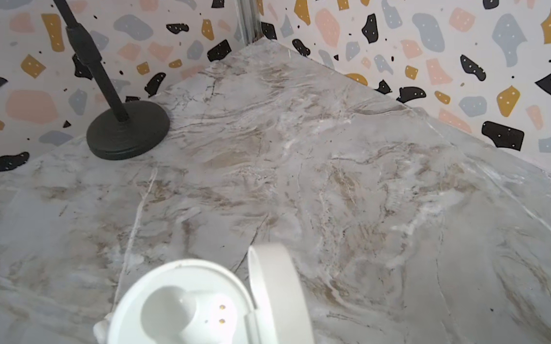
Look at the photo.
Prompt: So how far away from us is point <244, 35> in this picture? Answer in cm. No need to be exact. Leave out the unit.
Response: 71

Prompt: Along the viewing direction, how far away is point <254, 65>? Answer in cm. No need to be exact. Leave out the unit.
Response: 62

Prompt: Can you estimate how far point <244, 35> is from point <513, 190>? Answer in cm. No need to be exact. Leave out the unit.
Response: 57

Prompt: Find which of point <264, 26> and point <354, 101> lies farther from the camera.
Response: point <264, 26>

